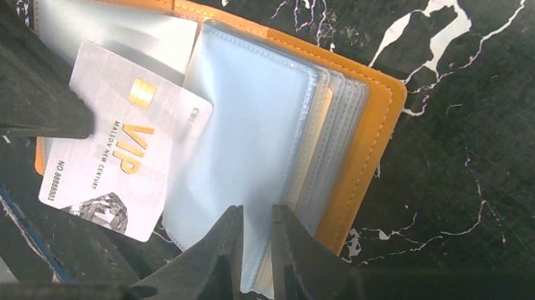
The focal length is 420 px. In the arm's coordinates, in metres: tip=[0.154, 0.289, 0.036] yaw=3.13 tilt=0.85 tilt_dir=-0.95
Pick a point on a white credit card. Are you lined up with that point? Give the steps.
White credit card: at (110, 172)
Spot straight below the gripper: (260, 211)
Offset right in the image ≈ -0.071 m
Offset up in the image ≈ 0.006 m
Image right, in the arm's axes = (cos(yaw), sin(yaw)) = (cos(3.13), sin(3.13)) = (-1.000, 0.012)
Image up, in the arm's axes = (-sin(yaw), cos(yaw)) = (-0.012, -1.000)
Move = offset right * image right + offset up * image up = -0.071 * (-1.000, 0.012) + 0.006 * (-0.012, -1.000) = (0.071, -0.007) m
Goal = tip + move = (0.154, 0.289) + (0.071, -0.007) = (0.225, 0.282) m
Distance to move = sqrt(0.071^2 + (-0.007)^2) = 0.071 m
Lined up (within 0.02 m)? 0.071 >= 0.02, so no
